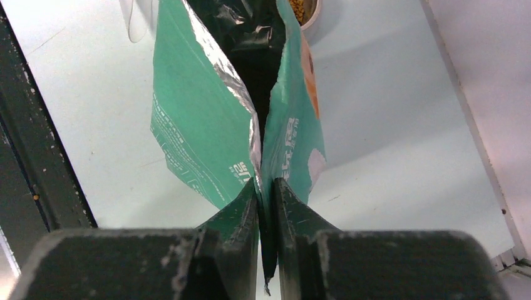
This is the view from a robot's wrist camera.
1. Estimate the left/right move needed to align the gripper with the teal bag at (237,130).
Left 1.4 centimeters.
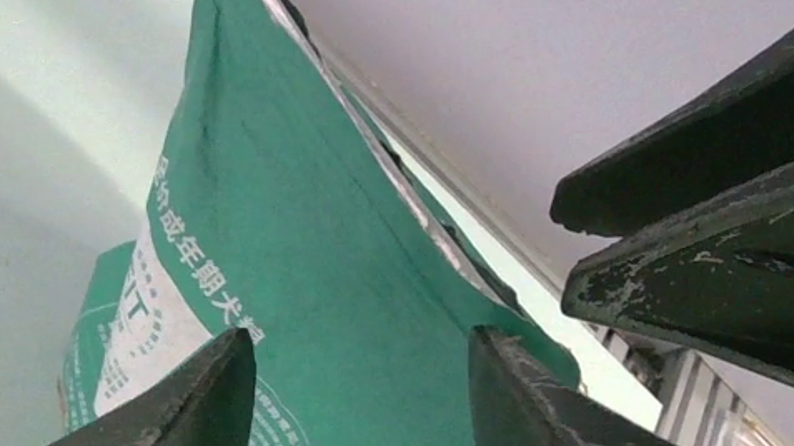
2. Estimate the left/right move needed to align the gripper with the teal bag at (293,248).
Left 1.4 centimeters.
